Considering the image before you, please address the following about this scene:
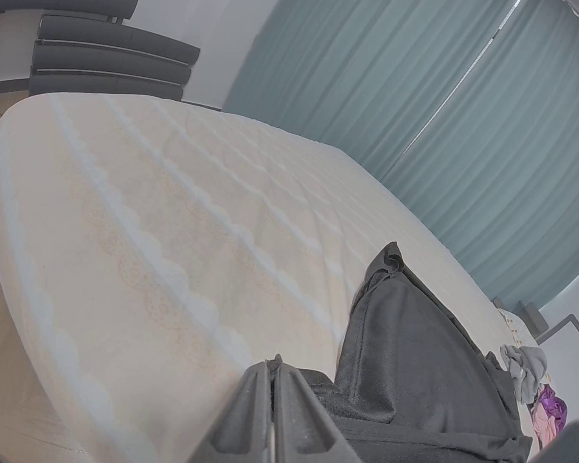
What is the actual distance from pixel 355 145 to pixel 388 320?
5.325 ft

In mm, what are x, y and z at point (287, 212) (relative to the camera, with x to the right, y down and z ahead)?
(-2, -23, 268)

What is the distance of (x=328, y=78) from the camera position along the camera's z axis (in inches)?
60.44

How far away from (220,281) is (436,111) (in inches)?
69.52

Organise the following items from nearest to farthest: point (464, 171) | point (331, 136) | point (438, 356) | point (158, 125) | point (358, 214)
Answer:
point (438, 356) → point (158, 125) → point (358, 214) → point (464, 171) → point (331, 136)

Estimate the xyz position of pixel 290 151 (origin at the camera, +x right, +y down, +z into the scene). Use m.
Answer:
(0.003, -0.196, 0.526)

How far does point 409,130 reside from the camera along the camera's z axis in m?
1.39

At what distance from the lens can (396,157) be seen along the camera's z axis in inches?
58.34

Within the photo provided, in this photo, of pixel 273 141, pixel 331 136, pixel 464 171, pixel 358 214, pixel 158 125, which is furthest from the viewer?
pixel 331 136

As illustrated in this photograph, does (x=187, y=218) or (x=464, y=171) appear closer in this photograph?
(x=187, y=218)

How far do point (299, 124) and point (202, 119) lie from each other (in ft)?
5.11

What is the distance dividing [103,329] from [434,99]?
186.3cm

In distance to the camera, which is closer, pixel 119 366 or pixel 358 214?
pixel 119 366

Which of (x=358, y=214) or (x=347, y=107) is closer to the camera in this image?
(x=358, y=214)

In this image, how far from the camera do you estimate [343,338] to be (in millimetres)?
165

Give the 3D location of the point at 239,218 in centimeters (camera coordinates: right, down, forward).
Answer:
(-4.7, -1.3, 20.5)

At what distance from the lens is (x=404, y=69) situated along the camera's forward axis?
50.34 inches

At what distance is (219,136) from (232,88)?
2065 millimetres

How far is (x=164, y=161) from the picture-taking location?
20.6 cm

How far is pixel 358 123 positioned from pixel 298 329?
67.73 inches

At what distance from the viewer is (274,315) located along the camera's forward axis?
14.7 centimetres

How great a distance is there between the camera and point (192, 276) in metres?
0.13

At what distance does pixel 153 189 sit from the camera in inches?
6.62
